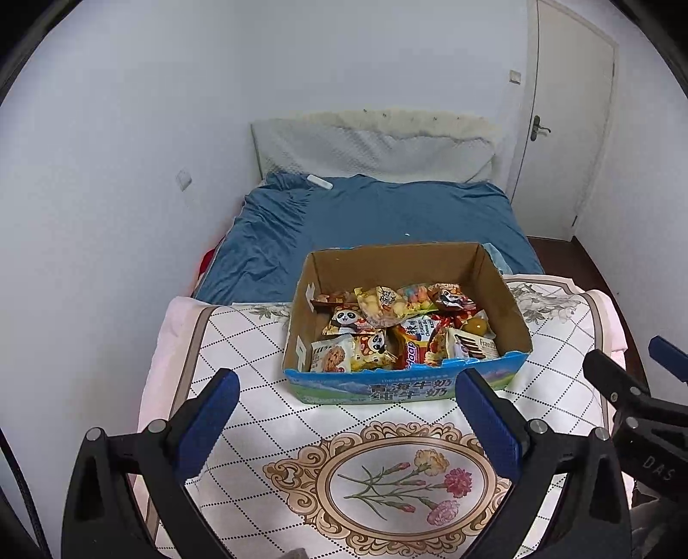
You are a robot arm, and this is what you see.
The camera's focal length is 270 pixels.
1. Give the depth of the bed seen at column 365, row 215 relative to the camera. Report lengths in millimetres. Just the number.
1257
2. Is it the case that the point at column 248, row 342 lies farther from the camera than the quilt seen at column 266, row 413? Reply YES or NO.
YES
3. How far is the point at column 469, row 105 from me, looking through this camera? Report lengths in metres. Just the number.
1.138
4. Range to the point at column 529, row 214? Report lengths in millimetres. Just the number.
1646
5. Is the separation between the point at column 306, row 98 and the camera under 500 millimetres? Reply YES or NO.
NO
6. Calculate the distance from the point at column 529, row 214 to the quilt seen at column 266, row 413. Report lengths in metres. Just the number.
2.175
